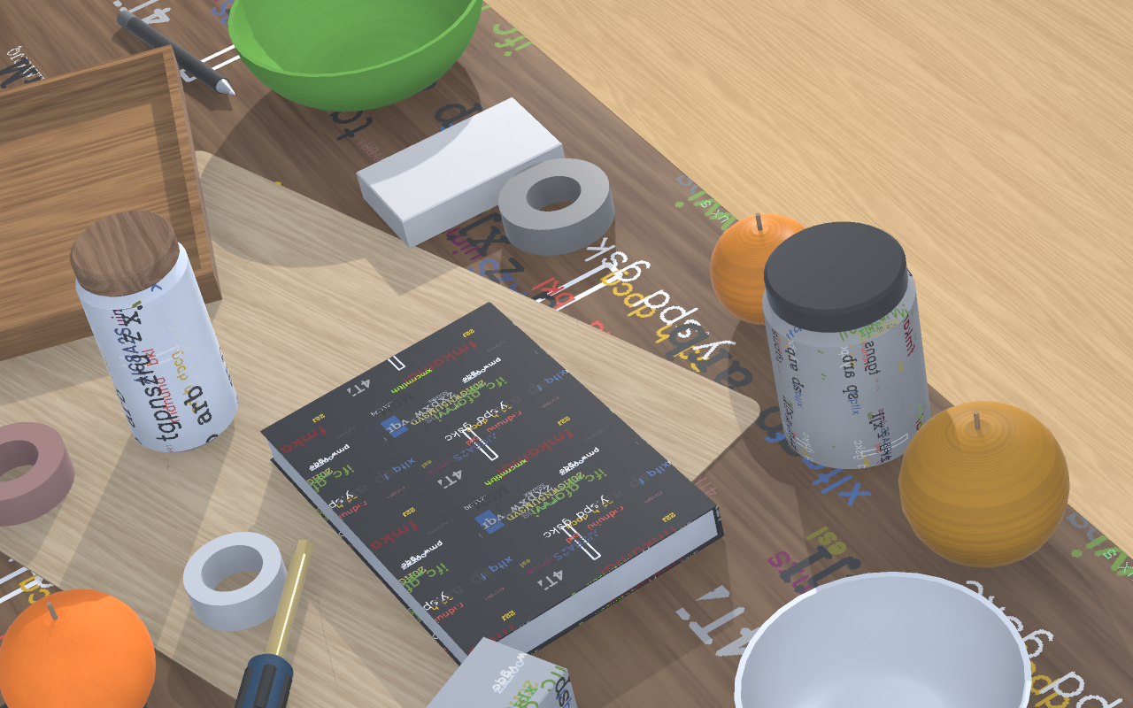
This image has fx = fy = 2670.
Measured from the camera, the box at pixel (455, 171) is 5.1 ft away.
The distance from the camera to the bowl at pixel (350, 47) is 5.6 ft.
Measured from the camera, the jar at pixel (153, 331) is 4.5 ft away.
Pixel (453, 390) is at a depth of 4.6 ft.
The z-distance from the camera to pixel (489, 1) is 10.0 ft.
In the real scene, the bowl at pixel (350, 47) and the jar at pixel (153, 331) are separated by 1.2 ft, point to point.
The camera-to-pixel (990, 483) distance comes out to 4.0 ft.
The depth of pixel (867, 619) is 4.1 ft.
